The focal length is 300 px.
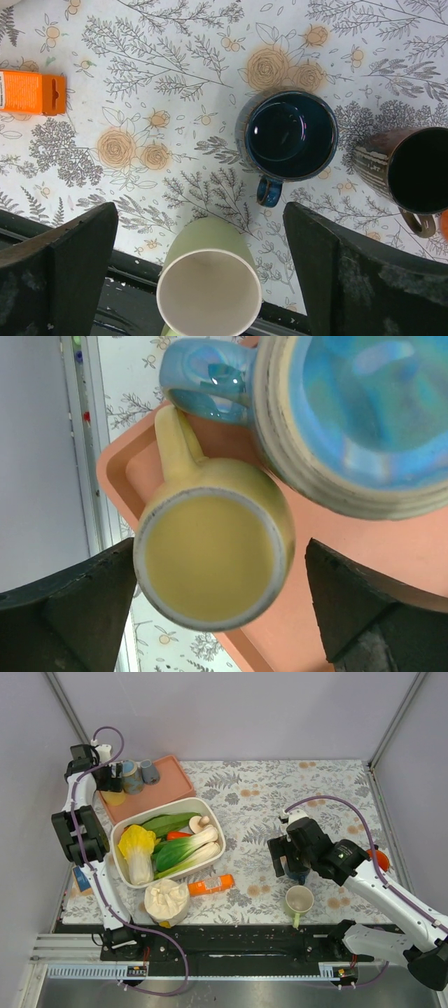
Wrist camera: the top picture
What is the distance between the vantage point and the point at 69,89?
0.967ft

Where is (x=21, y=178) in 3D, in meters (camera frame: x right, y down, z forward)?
(-0.218, 0.012, 0.308)

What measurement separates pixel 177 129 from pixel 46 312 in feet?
0.79

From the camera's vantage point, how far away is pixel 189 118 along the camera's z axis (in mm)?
306

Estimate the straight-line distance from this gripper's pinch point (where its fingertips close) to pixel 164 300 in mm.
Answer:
124

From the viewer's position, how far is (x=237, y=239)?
0.27m

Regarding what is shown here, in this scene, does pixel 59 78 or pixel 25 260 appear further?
pixel 59 78

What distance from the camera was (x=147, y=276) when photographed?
336mm

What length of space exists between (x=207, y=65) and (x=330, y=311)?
25.2 centimetres

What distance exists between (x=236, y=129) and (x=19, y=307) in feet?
0.82

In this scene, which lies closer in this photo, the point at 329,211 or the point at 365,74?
the point at 365,74

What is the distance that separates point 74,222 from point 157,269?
9.70 inches

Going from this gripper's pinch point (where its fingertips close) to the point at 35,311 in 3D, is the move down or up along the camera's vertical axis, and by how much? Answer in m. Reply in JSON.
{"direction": "down", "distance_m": 0.017}

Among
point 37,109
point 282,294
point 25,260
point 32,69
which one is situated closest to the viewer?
point 25,260

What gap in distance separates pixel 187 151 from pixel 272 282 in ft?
0.57

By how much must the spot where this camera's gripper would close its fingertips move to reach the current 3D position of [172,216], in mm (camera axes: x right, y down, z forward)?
(-44, 32, 175)

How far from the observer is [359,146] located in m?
0.30

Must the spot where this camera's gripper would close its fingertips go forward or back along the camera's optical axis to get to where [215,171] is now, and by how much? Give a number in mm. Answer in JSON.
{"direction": "forward", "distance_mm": 169}

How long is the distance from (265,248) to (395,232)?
0.464 ft

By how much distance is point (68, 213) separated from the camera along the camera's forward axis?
1.041 ft

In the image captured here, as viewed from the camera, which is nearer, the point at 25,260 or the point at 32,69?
the point at 25,260

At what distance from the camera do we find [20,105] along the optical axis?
266 mm

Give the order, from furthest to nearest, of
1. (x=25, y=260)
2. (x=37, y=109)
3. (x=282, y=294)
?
1. (x=282, y=294)
2. (x=37, y=109)
3. (x=25, y=260)

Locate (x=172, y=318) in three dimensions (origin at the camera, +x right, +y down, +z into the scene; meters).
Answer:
(-0.041, 0.119, 0.234)

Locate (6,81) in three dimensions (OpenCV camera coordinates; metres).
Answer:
(-0.199, -0.079, 0.262)

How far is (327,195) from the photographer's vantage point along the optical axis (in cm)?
32.8

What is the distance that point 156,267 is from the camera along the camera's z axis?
33.5cm
